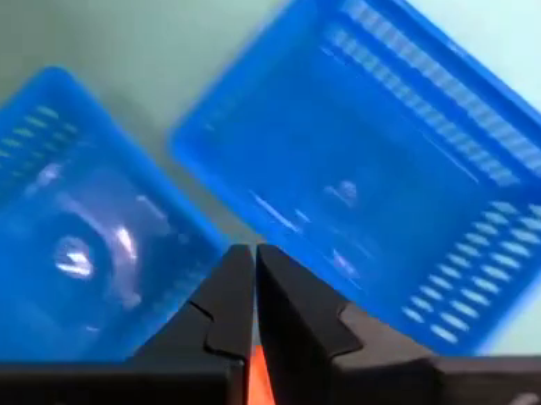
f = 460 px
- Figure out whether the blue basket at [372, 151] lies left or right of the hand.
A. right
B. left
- A
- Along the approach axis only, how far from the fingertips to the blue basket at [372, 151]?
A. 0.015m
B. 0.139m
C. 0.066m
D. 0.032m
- B
